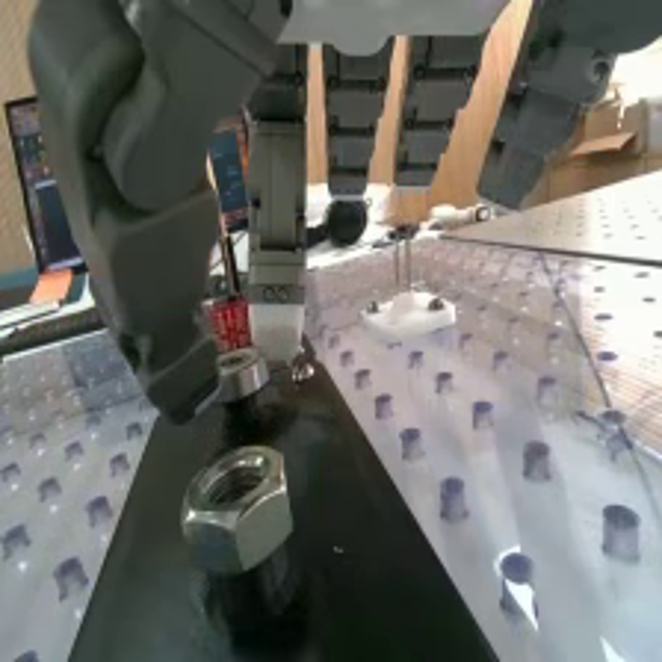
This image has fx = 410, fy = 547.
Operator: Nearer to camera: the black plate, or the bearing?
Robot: The black plate
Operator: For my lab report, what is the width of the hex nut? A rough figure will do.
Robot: Roughly 0.02 m
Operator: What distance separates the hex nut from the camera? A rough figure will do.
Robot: Roughly 0.07 m
